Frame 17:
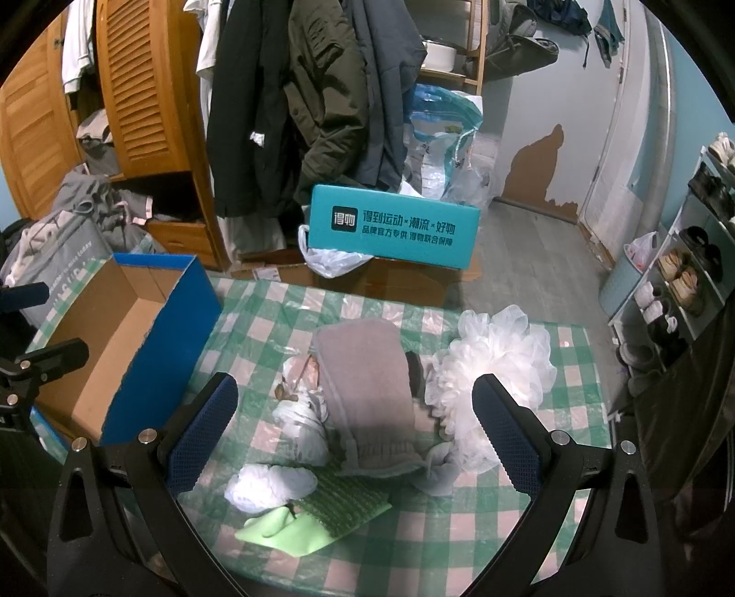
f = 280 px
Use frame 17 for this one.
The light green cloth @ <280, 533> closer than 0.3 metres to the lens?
Yes
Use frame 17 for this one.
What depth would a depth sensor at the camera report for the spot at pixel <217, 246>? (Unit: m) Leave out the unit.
0.918
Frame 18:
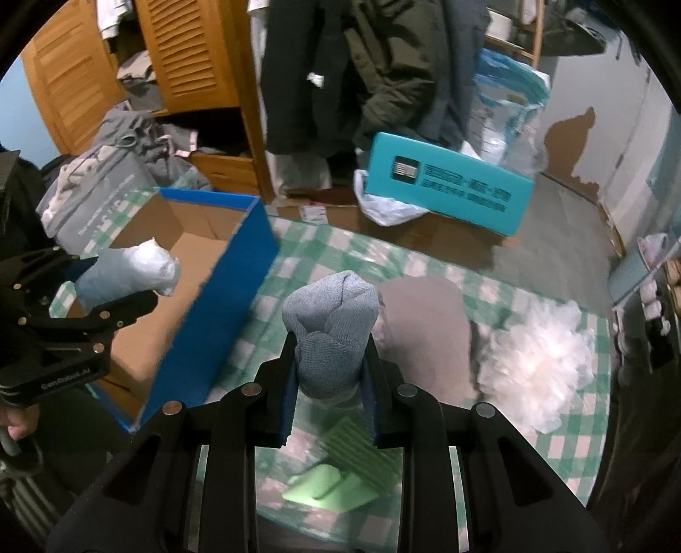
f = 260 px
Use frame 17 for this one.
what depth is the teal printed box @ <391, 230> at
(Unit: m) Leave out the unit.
0.552
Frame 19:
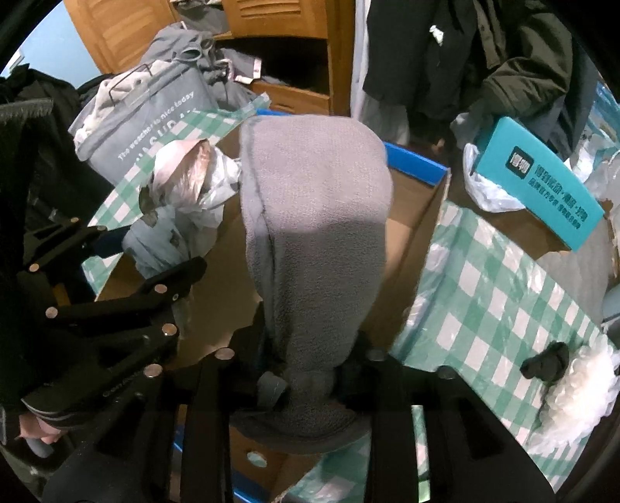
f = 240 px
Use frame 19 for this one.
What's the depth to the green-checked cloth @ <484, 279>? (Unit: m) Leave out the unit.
0.227
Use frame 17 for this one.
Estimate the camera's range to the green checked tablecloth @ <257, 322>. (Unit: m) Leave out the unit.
0.388
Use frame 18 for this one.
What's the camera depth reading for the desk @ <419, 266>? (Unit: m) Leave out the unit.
0.359
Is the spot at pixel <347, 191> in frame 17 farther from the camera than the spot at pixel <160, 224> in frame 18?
Yes
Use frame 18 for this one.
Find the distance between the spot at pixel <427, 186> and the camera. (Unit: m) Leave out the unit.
0.476
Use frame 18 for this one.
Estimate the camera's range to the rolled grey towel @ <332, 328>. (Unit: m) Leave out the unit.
0.107
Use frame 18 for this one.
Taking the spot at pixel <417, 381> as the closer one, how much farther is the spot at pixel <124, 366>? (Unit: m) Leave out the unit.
0.052
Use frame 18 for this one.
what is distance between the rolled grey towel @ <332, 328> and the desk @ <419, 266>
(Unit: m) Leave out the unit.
0.283
